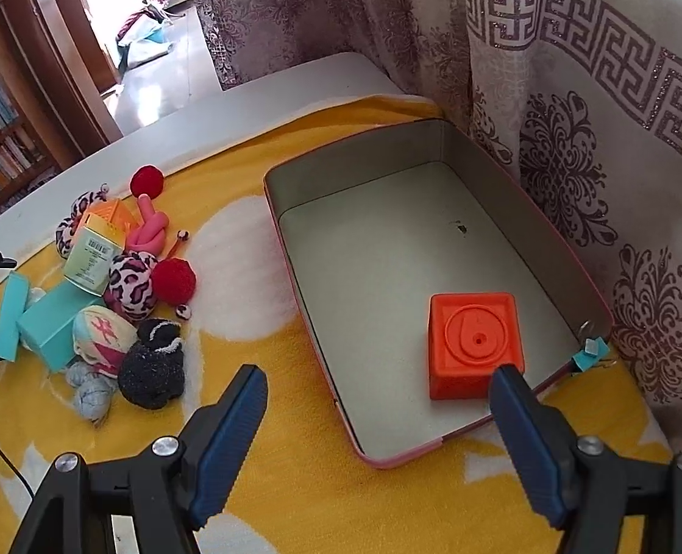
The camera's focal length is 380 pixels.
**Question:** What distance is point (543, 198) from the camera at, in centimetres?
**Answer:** 28.0cm

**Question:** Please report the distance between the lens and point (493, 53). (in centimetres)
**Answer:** 18.7cm

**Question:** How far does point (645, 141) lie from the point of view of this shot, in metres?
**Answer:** 0.144m

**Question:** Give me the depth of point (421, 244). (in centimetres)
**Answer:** 30.7cm

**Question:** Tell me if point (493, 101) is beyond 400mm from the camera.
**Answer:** no

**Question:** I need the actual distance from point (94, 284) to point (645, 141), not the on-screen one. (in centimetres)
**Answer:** 41.7cm

